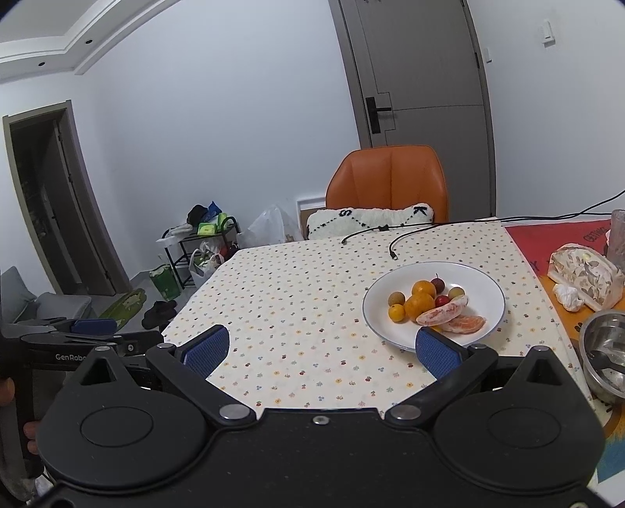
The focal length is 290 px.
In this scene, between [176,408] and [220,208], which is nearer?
[176,408]

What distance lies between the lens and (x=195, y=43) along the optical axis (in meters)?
1.519

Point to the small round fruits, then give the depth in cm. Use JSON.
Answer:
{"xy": [395, 299], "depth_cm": 42.0}

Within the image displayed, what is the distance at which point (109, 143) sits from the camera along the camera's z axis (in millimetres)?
1977

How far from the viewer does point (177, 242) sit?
2080mm

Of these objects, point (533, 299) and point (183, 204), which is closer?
point (533, 299)

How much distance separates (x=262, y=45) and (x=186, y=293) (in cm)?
196.2

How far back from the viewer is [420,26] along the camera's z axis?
4.194ft

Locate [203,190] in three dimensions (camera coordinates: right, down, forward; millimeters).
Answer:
(-899, -517, 2063)

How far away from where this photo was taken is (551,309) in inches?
12.97

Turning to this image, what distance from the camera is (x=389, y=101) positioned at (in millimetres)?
1557

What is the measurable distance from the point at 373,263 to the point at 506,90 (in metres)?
1.370

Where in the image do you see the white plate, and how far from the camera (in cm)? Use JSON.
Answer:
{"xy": [484, 285], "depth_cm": 38.8}

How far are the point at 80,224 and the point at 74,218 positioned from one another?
12.3 centimetres

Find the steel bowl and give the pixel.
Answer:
(606,354)

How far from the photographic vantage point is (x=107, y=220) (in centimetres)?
222.8

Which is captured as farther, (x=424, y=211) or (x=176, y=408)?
(x=424, y=211)

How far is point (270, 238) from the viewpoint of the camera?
72.41 inches

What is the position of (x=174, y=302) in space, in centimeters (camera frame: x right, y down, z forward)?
(-114.0, 34.1, 205.1)

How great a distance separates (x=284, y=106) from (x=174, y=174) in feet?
3.408
